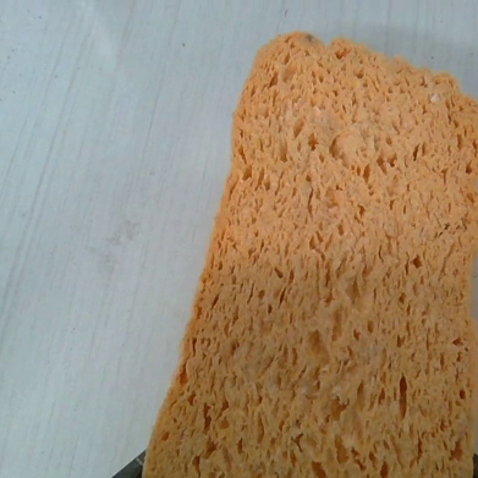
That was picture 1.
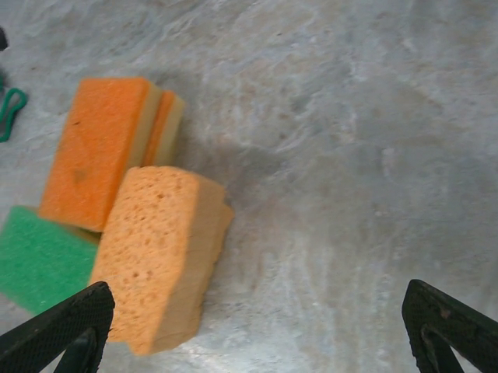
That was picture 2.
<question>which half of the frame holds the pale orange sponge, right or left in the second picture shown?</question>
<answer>left</answer>
